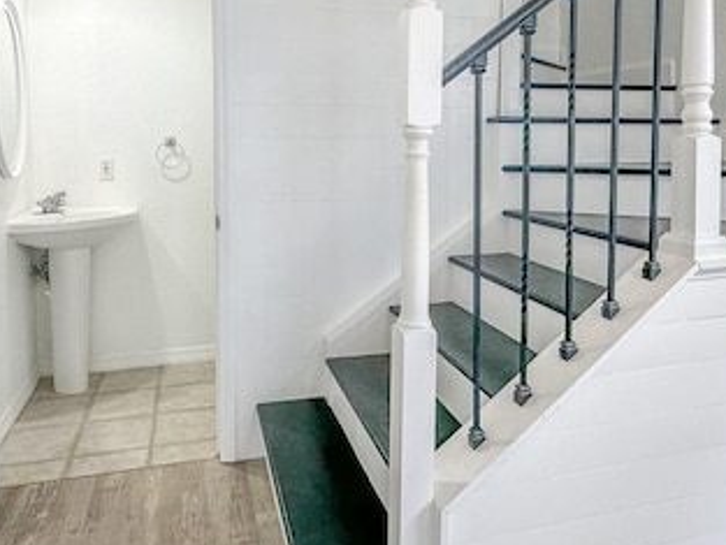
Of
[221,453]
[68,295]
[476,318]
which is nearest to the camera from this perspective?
[476,318]

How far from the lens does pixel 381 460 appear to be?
184 cm

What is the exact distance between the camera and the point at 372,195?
2507mm

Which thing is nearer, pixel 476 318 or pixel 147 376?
pixel 476 318

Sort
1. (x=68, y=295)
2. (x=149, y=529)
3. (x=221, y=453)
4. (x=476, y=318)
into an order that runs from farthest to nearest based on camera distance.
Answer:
(x=68, y=295), (x=221, y=453), (x=149, y=529), (x=476, y=318)

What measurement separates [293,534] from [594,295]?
1.03 meters

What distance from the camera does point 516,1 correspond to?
2.49 metres

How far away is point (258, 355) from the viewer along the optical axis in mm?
2503

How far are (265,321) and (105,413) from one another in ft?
3.37

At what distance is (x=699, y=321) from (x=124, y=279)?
278 cm

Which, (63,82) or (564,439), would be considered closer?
(564,439)

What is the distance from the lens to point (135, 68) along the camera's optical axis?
10.6 ft

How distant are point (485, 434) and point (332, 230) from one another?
3.74ft

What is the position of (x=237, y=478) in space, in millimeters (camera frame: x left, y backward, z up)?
(457, -2466, -719)

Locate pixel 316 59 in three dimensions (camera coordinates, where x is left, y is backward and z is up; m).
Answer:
(0.18, -2.32, 0.82)

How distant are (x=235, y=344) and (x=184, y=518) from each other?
1.91ft

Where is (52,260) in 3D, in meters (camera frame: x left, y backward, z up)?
(1.48, -3.04, 0.08)

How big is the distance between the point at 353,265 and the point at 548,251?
75cm

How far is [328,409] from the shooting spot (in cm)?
249

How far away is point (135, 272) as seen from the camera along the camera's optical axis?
3448mm

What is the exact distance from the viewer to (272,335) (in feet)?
8.22

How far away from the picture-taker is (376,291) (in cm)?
259
